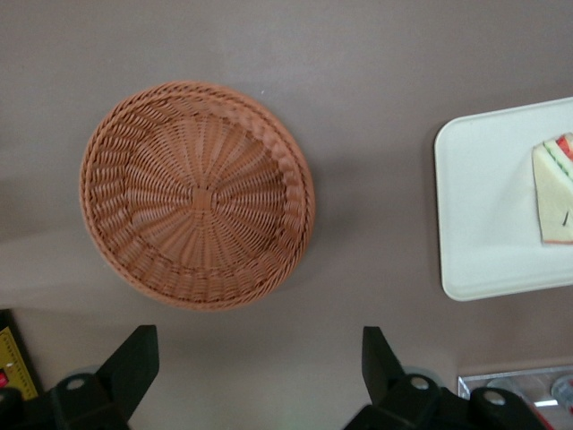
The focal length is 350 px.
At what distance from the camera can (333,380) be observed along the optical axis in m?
0.574

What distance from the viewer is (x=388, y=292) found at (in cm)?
52.5

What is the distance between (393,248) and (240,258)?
221mm

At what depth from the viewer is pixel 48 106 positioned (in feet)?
1.473

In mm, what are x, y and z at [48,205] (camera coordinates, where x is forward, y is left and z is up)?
(489, 341, 20)

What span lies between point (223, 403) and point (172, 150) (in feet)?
1.411

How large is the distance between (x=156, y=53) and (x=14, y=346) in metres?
0.495

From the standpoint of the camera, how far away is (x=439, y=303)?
1.735 ft

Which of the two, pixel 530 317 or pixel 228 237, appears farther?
pixel 530 317

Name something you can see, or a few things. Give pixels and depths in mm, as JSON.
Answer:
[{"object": "sandwich", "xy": [556, 190], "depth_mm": 457}, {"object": "reddish-brown woven basket", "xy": [197, 193], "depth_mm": 464}, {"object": "cream tray", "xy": [479, 206], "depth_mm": 481}]

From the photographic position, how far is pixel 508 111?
442mm

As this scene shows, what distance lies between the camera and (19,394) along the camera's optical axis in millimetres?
126

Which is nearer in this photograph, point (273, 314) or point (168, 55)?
point (168, 55)

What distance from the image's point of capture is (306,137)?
45.7 centimetres

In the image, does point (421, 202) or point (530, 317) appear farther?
point (530, 317)

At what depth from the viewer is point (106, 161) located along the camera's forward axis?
0.429m

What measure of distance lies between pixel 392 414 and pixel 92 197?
1.466ft

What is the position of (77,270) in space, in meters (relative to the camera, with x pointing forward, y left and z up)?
(0.519, 0.318, -0.076)
